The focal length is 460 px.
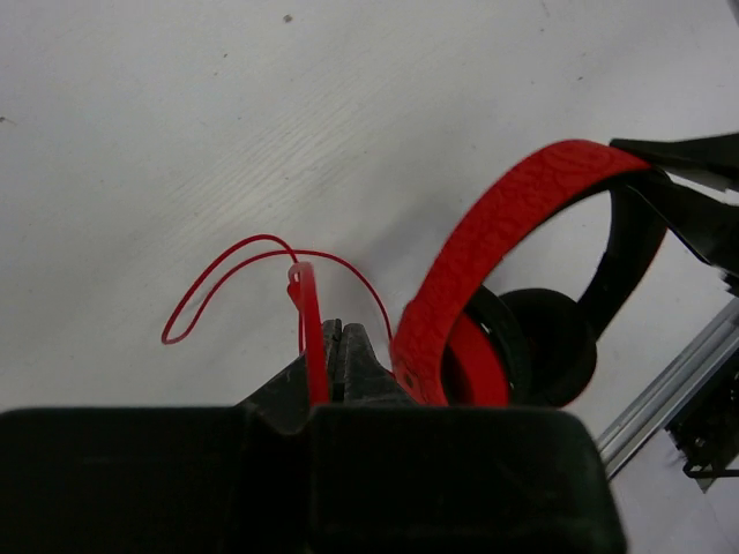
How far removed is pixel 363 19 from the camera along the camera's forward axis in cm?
35.5

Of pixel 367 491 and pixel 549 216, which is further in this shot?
pixel 549 216

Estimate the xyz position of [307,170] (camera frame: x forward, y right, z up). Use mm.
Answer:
(355, -42, 87)

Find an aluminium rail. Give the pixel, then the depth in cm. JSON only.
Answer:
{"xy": [680, 387], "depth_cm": 48.3}

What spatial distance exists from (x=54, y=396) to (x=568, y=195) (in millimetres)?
355

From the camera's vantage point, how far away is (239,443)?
39 mm

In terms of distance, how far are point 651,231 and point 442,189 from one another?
0.17 metres

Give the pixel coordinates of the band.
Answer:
(508, 219)

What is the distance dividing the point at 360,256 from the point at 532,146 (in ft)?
0.62

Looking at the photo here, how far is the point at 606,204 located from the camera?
434mm

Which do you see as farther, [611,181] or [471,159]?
[471,159]

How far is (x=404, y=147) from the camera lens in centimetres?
37.4

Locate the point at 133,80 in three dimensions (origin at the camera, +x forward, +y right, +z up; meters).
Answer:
(0.315, -0.160, 0.141)

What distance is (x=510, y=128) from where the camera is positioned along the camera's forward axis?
1.310ft

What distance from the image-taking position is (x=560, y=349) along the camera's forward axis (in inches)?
11.13

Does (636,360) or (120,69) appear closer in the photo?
(120,69)

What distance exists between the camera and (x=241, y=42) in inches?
13.09

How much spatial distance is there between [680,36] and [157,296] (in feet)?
1.76

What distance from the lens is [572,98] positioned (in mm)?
413
